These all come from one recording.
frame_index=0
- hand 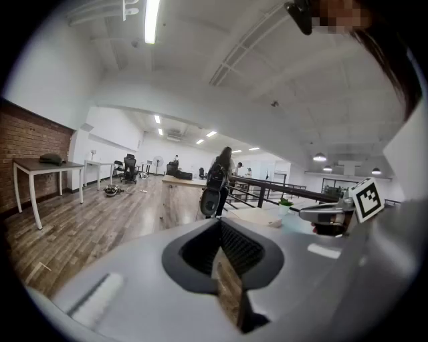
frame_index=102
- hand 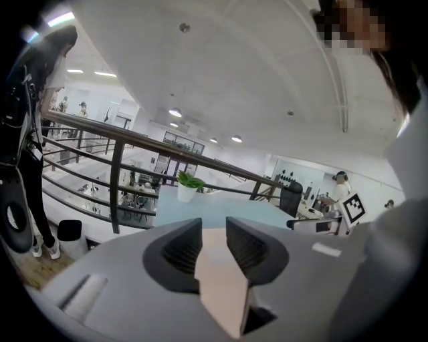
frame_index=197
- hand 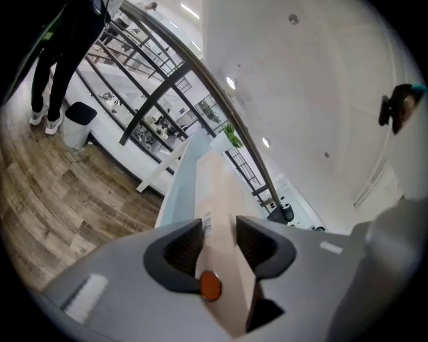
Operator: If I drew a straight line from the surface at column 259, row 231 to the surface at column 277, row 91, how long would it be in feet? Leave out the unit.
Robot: 13.9
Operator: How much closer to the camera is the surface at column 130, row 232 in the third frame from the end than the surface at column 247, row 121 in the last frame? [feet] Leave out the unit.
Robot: 15.0
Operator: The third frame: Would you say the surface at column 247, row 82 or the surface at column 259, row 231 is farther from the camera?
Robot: surface at column 247, row 82
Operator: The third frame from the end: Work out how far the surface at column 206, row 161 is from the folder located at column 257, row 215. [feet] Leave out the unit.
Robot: 16.9
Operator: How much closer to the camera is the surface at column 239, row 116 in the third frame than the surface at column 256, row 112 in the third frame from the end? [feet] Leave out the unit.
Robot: 7.2
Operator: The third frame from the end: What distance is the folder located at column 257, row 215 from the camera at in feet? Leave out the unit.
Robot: 2.0
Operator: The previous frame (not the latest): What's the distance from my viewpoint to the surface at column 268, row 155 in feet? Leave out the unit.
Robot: 15.8
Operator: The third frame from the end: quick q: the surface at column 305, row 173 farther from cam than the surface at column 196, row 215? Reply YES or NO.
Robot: YES
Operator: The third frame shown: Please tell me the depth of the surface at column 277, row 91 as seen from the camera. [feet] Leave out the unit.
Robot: 8.5
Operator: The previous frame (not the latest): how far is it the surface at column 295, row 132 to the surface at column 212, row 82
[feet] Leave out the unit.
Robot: 11.2
